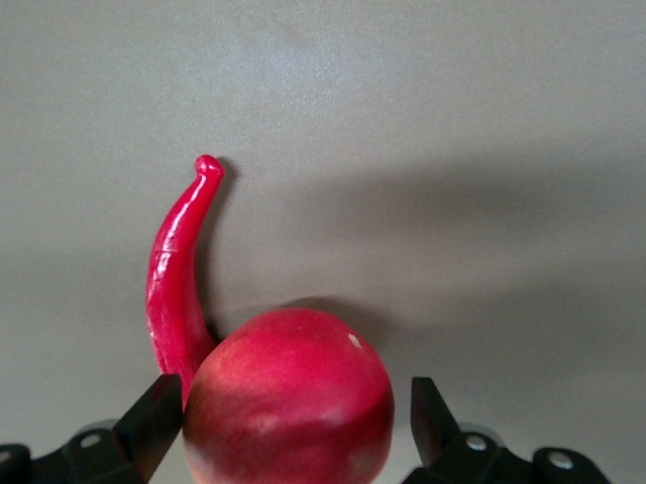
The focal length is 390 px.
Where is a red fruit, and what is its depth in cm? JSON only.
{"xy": [290, 405], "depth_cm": 11.8}
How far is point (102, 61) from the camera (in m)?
0.166
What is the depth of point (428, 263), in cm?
16.9
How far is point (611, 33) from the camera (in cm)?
13.9
